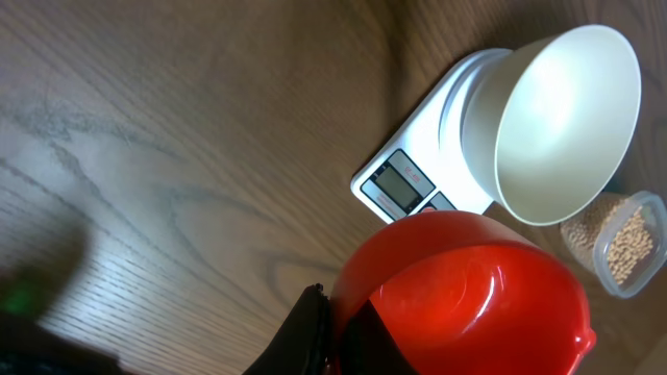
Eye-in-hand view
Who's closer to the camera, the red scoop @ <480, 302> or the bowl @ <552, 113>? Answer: The red scoop
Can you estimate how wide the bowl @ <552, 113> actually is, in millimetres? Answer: 163 millimetres
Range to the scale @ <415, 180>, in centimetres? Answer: 34.1 centimetres
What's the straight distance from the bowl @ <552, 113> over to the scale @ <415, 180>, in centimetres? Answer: 16.1 centimetres
